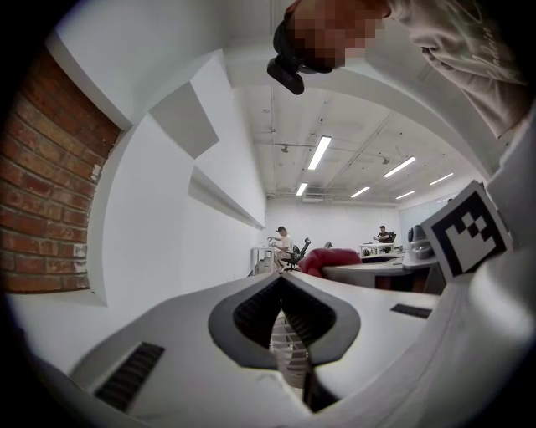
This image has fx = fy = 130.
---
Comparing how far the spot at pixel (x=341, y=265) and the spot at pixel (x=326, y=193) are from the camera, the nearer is the spot at pixel (x=341, y=265).
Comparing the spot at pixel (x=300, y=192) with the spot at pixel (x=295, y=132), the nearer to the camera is the spot at pixel (x=295, y=132).
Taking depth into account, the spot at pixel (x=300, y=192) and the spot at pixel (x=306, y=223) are 4.3 ft apart.
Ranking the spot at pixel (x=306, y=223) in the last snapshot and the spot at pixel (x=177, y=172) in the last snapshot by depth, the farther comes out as the spot at pixel (x=306, y=223) in the last snapshot.
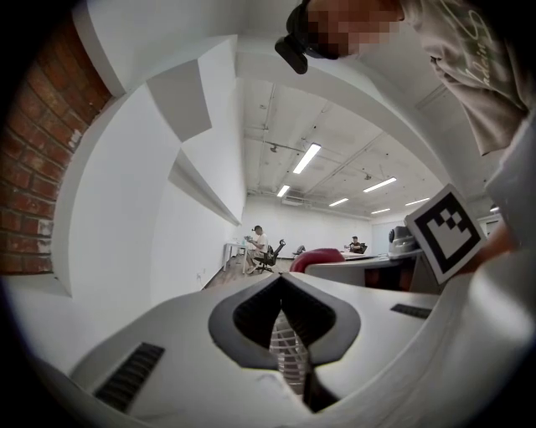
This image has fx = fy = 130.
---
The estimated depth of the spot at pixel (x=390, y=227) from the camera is 14.4 ft.
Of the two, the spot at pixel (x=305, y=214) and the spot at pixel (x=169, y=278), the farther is the spot at pixel (x=305, y=214).
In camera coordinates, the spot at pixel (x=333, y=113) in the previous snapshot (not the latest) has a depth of 6.4 ft.
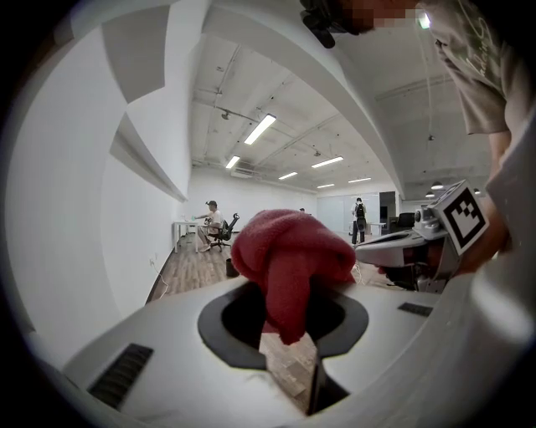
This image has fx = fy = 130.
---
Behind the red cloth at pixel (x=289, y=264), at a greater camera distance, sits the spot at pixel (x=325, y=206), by 19.3 ft.
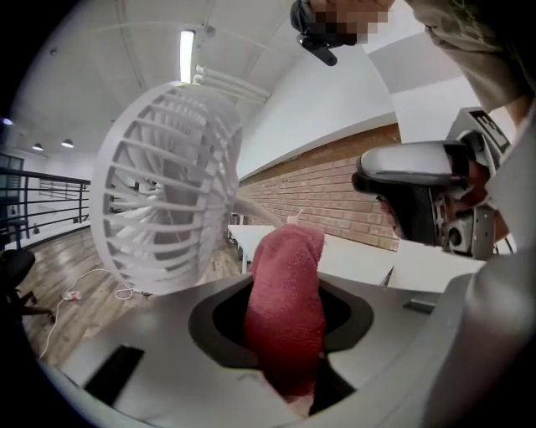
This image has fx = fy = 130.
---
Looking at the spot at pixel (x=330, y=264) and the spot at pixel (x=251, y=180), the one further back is the spot at pixel (x=251, y=180).
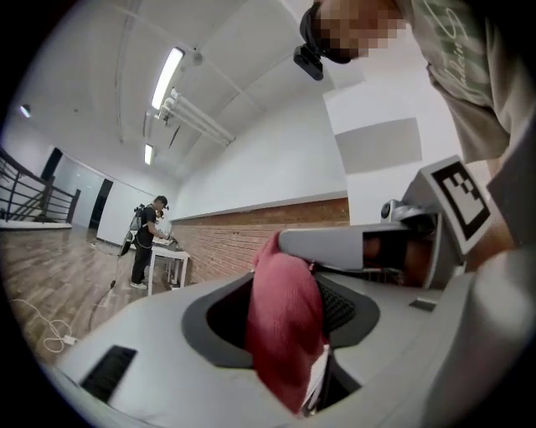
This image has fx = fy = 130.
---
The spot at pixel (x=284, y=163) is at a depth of 3.3 ft.
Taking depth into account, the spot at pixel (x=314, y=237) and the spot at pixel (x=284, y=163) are 3.3 ft apart.
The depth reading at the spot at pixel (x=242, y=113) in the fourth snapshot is 8.2 ft.
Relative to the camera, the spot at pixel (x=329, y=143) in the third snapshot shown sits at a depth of 11.9 ft.
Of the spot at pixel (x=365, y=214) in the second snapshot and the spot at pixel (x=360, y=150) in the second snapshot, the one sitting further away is the spot at pixel (x=365, y=214) in the second snapshot.
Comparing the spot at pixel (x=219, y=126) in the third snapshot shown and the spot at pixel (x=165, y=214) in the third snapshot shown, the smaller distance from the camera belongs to the spot at pixel (x=165, y=214) in the third snapshot shown.
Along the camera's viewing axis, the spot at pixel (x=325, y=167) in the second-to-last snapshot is 2.9 ft out.
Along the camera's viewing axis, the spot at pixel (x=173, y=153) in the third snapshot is 4.9 ft out.
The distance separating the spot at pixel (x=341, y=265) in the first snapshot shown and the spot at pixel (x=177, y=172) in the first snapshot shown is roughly 2.5 ft.
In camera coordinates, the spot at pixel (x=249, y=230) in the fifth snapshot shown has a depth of 3.8 ft.
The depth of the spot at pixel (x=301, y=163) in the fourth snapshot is 3.7 ft.
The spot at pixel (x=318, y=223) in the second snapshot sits 17.7 ft from the camera.
